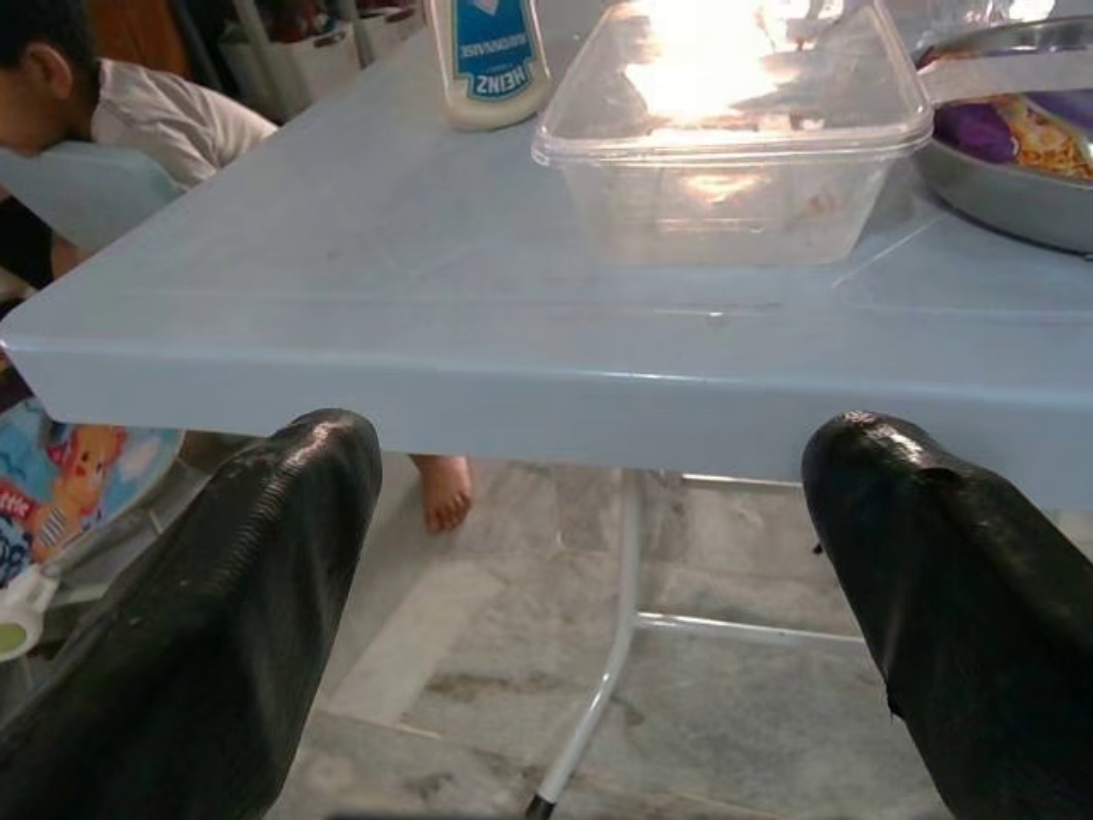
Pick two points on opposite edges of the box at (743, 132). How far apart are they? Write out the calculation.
Physical span ≈ 12.3 cm
Edge pixels: (537, 132), (929, 132)
Apparent span = 929 - 537 = 392 px
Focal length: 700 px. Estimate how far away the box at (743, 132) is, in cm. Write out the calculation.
Depth = focal length × physical span / apparent span = 700 × 12.3 / 392 = 22.0 cm
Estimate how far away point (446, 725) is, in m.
0.877
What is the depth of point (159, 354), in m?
0.265
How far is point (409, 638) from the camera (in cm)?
97.0
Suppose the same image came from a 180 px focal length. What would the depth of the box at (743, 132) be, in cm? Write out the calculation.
Depth = focal length × physical span / apparent span = 180 × 12.3 / 392 = 5.6 cm
